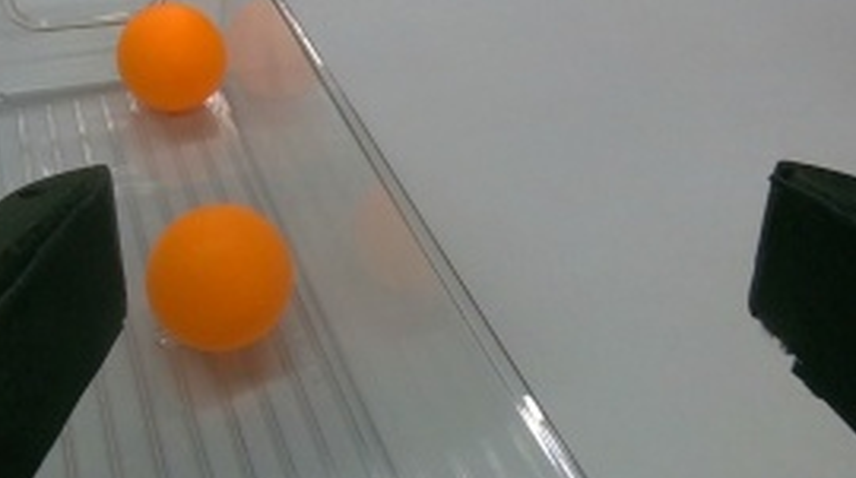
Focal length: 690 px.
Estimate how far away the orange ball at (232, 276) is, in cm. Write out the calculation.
Physical size ≈ 3.9 cm
Edges: (147, 276), (293, 276)
Apparent size = 293 - 147 = 146 px
Distance = focal length * physical size / apparent size = 690 * 3.9 / 146 = 18.4 cm
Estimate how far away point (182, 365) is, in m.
0.197
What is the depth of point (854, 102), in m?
0.359
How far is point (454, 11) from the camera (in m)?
0.361
